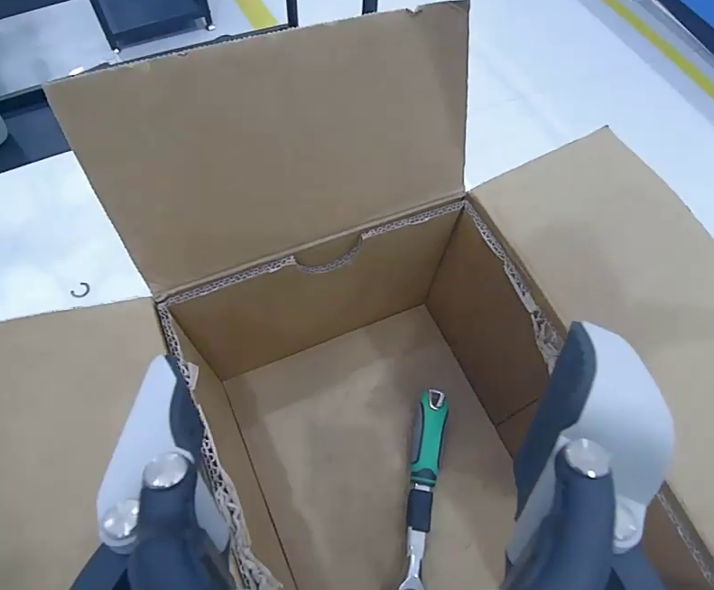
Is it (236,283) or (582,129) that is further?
(582,129)

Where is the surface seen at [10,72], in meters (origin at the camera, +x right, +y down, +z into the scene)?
(-1.109, -0.701, 1.424)

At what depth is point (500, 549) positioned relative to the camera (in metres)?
0.343

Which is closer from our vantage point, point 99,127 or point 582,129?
point 99,127

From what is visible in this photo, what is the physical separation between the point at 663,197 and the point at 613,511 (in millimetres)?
313

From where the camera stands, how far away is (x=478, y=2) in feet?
6.174

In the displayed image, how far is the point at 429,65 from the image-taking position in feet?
0.862

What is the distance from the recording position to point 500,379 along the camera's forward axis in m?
0.358

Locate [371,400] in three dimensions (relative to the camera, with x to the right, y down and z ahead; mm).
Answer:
(8, 105, 400)

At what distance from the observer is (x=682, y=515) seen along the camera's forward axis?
22.2 cm

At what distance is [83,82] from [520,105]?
64.79 inches

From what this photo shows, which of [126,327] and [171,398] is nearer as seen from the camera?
[171,398]

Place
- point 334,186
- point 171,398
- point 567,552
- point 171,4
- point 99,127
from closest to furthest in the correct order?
point 567,552 → point 171,398 → point 99,127 → point 334,186 → point 171,4

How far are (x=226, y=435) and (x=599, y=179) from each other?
32.8cm

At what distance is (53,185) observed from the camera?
0.520 meters

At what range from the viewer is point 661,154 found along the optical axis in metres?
1.534

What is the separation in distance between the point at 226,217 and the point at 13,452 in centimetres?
15.6

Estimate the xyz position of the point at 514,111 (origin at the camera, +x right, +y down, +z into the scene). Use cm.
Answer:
(54.8, -63.8, 156.3)

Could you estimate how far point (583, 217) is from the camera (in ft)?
1.005

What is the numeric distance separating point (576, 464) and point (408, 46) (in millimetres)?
249

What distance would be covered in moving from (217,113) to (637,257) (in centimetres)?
27.9

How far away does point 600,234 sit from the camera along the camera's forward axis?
0.980 feet

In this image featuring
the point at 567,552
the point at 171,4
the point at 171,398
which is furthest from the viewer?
the point at 171,4
